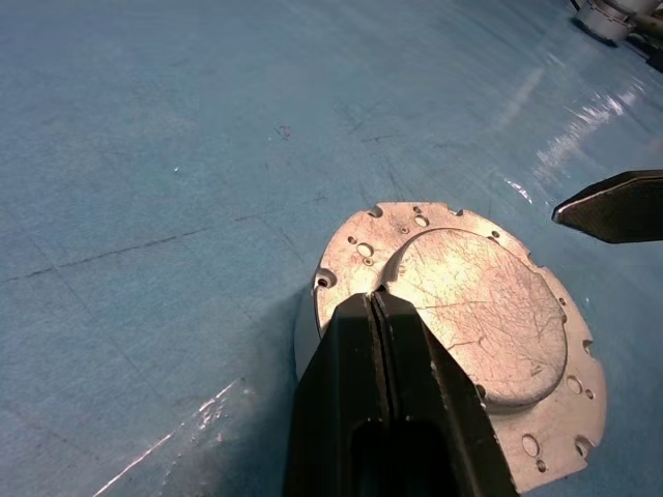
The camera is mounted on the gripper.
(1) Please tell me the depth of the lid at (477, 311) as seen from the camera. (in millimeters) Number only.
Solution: 109
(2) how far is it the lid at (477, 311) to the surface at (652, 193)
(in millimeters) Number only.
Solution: 91
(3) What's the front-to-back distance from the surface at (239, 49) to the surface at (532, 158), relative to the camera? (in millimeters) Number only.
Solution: 50
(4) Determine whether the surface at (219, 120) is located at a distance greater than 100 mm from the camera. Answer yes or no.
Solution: Yes.
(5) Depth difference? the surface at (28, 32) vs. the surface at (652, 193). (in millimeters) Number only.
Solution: 52
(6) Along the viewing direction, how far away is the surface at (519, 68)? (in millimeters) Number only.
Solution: 417
